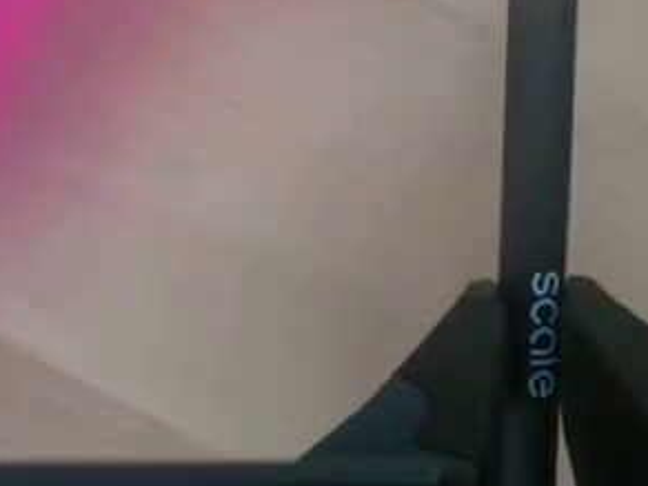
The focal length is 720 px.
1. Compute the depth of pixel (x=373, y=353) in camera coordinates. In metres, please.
Around 0.134 m
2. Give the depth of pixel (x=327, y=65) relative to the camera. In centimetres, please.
Around 13.3 cm
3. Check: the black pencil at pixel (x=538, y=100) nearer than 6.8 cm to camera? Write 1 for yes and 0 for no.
0
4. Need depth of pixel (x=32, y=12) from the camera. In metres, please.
Around 0.139 m
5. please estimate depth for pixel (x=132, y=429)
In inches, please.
Around 5.6 in
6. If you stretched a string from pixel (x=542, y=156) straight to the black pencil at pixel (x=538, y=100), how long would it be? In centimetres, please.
Around 0.8 cm
